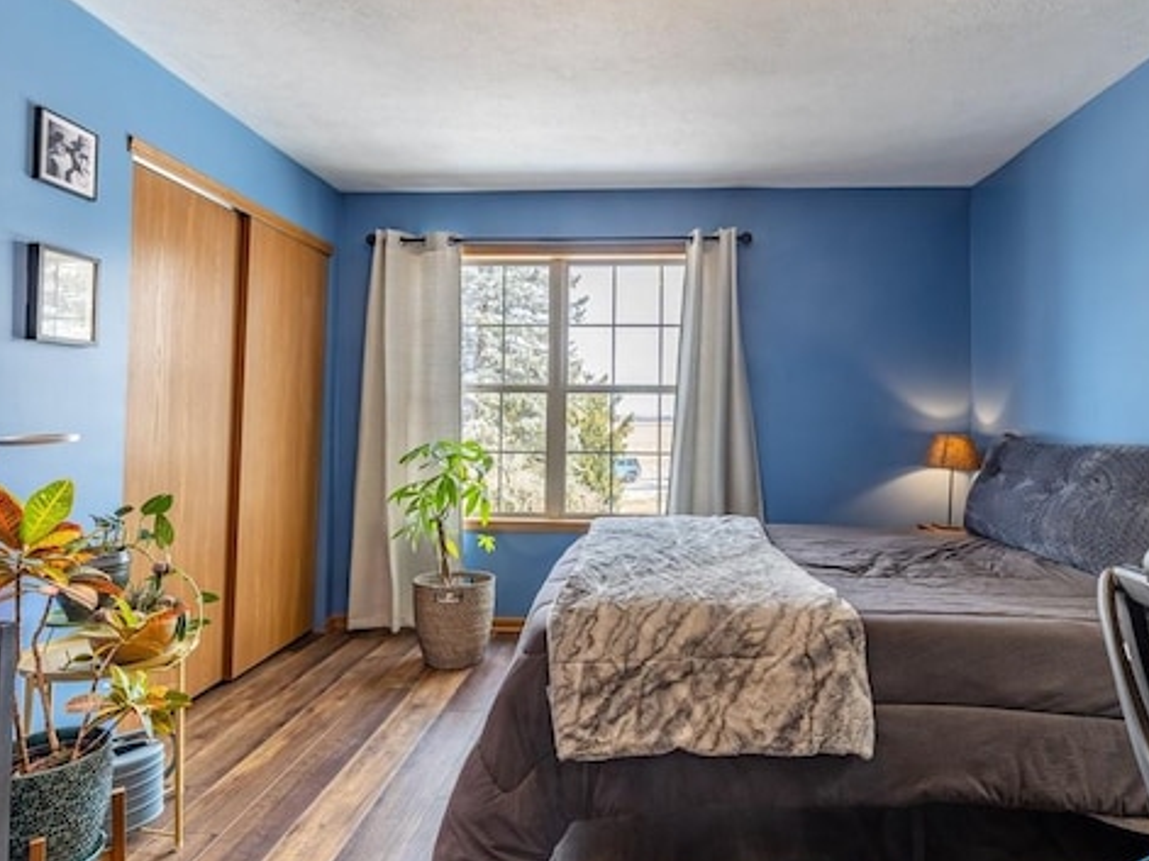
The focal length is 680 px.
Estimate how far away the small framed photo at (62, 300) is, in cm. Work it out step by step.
Edge pixels: (62, 248), (62, 345)
Physical size ≈ 28.8 cm
Size in the image = 345 − 248 = 97 px
Depth = focal length × physical size / size in the image = 680 × 28.8 / 97 = 201.9 cm
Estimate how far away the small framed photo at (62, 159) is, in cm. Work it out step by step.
Edge pixels: (36, 105), (95, 200)
Physical size ≈ 33.4 cm
Size in the image = √((95 − 36)² + (200 − 105)²) = 112 px
Depth = focal length × physical size / size in the image = 680 × 33.4 / 112 = 202.8 cm
